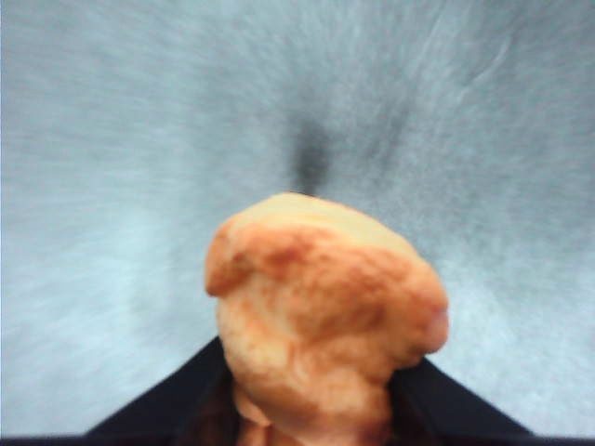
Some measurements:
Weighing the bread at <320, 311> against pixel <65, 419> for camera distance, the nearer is the bread at <320, 311>.
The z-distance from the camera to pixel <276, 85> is 6 inches.
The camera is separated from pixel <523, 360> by 7 inches.
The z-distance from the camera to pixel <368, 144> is 6 inches.
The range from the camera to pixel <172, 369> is 7 inches.
